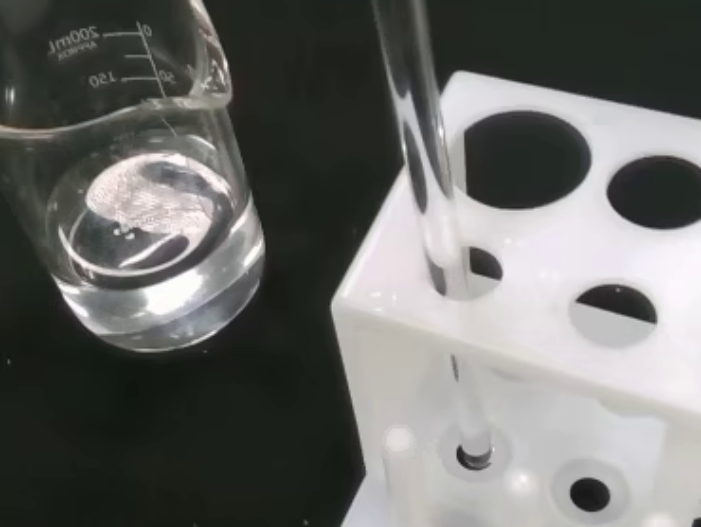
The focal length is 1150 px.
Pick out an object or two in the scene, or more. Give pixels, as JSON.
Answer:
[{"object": "beaker", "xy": [110, 156]}, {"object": "glass rod", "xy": [408, 61]}]

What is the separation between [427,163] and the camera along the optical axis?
21.2 cm

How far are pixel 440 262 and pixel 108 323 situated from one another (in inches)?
5.37

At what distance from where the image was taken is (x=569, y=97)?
26.4 cm

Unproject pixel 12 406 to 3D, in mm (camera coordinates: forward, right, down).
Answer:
(337, -100, 43)

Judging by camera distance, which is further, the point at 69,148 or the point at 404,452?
the point at 69,148

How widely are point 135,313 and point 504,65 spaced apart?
154 mm

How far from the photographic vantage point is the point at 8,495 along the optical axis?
1.050 feet

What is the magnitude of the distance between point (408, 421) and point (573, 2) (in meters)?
0.195

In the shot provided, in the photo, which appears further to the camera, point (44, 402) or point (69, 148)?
point (44, 402)

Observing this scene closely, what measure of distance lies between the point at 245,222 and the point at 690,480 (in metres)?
0.147

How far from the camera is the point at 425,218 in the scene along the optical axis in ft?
0.734

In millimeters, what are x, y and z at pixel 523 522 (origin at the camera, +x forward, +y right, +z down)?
(254, 38, 56)

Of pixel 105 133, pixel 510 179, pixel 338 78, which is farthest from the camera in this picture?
pixel 338 78

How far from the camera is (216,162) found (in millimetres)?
306

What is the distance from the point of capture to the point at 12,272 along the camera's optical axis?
368 millimetres

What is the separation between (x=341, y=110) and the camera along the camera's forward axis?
393mm

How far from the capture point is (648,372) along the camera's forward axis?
222 mm
